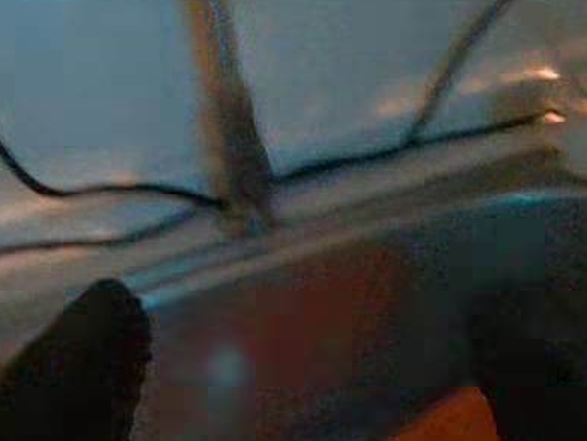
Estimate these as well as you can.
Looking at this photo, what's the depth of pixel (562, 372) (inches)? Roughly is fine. About 3 in
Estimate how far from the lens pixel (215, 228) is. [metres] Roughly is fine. About 0.39 m
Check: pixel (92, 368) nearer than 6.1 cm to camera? Nope
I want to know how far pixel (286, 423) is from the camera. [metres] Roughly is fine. About 0.38 m
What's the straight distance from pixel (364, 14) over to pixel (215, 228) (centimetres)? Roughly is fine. About 18 cm
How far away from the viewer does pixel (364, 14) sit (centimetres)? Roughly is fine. About 44 cm
